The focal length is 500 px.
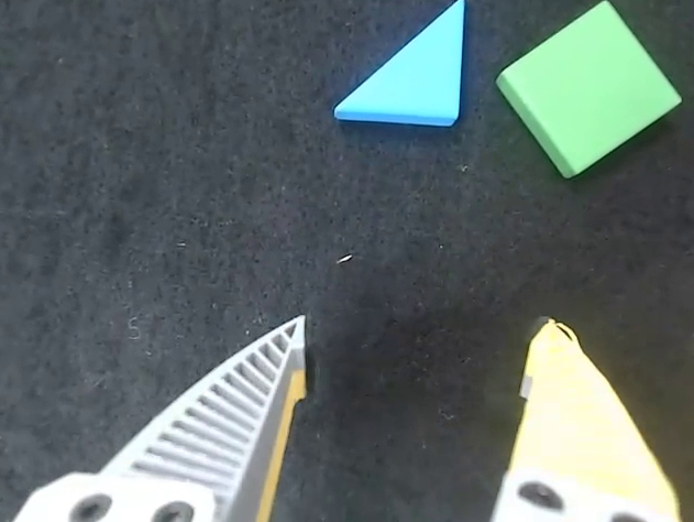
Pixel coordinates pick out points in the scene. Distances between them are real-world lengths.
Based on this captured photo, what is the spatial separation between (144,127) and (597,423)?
0.449 feet

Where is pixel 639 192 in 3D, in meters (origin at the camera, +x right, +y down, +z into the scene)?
(0.083, -0.019, 0.144)

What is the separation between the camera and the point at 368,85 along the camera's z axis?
0.453 ft

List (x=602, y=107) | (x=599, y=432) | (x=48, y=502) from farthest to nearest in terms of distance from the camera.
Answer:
(x=602, y=107) > (x=599, y=432) > (x=48, y=502)

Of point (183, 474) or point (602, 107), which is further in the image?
point (602, 107)

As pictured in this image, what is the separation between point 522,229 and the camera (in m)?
0.14

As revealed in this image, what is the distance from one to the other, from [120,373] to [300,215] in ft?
0.23

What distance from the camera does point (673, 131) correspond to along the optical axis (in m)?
0.14

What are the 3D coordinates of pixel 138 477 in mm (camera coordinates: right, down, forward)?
(-33, 34, 78)

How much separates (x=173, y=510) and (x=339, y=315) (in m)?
0.08

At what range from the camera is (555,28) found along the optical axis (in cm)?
14.5

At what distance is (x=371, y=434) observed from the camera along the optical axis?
14.4cm

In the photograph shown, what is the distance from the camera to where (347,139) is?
0.477 ft

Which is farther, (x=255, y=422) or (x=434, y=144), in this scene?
(x=434, y=144)

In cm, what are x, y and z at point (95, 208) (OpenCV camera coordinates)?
(-7.4, -1.5, 14.6)

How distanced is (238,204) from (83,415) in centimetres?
7.6

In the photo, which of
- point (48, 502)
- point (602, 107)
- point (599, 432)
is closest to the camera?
point (48, 502)

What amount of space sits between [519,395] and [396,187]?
2.70 inches

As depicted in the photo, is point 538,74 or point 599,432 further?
point 538,74

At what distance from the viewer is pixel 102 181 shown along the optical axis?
0.15m

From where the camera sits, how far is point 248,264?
0.477ft

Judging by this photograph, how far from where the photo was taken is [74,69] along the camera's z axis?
14.7 cm

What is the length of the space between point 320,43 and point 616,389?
0.427 feet
